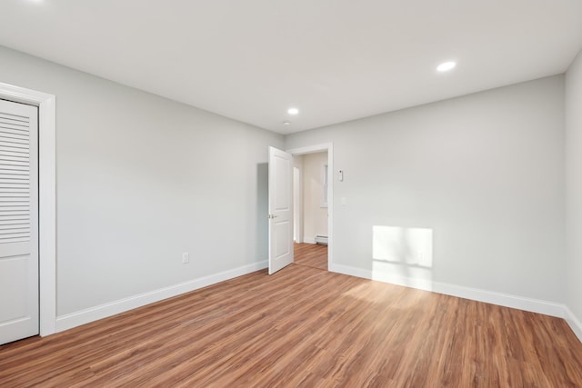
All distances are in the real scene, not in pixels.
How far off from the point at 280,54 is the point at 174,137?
6.01 ft

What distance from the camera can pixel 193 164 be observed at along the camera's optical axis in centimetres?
344

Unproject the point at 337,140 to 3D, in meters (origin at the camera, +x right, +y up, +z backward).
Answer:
(0.80, 0.91, -4.23)

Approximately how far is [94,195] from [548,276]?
15.8 feet

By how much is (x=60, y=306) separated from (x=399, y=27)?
3.80 m

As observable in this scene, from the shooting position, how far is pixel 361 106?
11.4 feet

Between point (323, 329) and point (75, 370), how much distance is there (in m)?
1.96

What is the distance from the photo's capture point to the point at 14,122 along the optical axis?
217cm

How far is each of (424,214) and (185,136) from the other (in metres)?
3.41

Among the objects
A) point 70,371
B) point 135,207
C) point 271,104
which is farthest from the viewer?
point 271,104

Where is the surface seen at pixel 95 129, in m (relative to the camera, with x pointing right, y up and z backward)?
(-2.02, 0.67, -2.58)

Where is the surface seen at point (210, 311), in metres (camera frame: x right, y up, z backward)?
(-0.89, -1.30, -2.76)

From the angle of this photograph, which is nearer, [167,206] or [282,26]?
[282,26]

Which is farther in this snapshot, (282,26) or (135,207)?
(135,207)

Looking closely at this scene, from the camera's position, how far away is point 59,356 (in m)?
1.97

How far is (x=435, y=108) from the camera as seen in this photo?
3309 millimetres

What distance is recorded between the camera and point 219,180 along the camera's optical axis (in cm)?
379

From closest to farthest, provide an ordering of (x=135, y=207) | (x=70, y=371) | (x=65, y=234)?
(x=70, y=371) → (x=65, y=234) → (x=135, y=207)

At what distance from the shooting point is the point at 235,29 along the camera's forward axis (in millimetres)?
1889

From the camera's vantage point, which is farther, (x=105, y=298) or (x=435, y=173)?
(x=435, y=173)

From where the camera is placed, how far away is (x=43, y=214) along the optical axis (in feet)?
7.39

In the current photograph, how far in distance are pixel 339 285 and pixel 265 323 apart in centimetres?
143

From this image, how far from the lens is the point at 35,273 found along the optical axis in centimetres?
225
